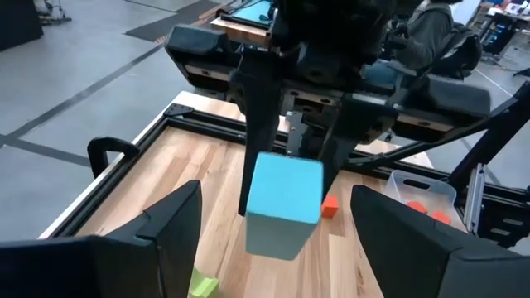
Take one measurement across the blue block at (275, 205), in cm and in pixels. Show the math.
Real span ≈ 2.9 cm
Edges: (248, 201), (320, 213)
Span in pixels = √((320 - 248)² + (213 - 201)²) = 73 px
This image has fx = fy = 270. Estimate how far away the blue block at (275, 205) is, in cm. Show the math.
Distance from the camera = focal length × real span / span in pixels = 270 × 2.9 / 73 = 10.7 cm
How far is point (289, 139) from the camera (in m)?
0.690
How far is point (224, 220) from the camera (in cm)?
48.8
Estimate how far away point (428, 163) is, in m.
0.754
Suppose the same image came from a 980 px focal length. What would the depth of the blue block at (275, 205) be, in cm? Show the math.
Distance from the camera = focal length × real span / span in pixels = 980 × 2.9 / 73 = 38.9 cm
